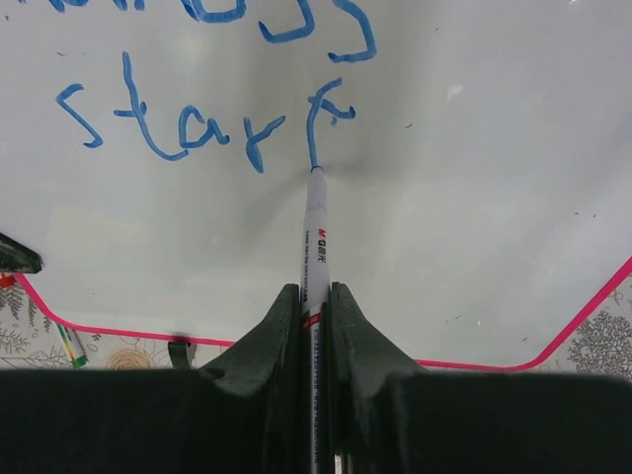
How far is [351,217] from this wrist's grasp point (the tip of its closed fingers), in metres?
0.067

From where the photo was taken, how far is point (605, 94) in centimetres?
15.2

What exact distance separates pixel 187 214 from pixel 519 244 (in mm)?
166

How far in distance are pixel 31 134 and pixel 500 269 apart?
23.3 centimetres

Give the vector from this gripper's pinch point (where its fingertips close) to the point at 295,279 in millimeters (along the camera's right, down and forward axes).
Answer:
(-12, 5, 97)

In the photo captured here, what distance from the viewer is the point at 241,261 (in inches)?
9.38

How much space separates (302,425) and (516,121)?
136mm

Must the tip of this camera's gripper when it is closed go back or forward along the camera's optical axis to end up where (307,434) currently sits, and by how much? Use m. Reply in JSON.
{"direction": "back", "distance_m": 0.058}

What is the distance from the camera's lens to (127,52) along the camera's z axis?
0.511 ft

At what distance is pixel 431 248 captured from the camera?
0.217 m

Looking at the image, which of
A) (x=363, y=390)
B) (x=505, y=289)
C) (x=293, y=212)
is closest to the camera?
(x=363, y=390)

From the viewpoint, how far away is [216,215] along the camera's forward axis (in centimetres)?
21.4

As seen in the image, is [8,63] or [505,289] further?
[505,289]

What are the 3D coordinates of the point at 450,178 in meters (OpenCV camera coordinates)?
(0.058, -0.025, 0.185)

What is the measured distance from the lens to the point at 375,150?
0.178 metres

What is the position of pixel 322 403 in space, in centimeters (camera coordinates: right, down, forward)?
(0.1, 3.8, 9.6)

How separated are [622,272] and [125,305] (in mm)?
292

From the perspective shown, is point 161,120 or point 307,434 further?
point 161,120

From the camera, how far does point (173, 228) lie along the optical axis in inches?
8.80

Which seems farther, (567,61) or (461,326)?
(461,326)

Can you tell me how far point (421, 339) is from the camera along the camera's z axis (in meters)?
0.280

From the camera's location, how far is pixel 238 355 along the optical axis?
86 millimetres

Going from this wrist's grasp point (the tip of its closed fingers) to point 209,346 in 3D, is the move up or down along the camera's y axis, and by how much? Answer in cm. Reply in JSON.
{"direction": "down", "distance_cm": 6.4}

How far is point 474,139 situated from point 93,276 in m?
0.229

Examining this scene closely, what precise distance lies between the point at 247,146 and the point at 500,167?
0.107 metres

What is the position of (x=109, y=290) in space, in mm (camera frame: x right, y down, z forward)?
(-132, 34, 271)

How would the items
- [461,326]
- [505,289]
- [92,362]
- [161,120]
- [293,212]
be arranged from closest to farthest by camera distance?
[161,120], [293,212], [505,289], [461,326], [92,362]
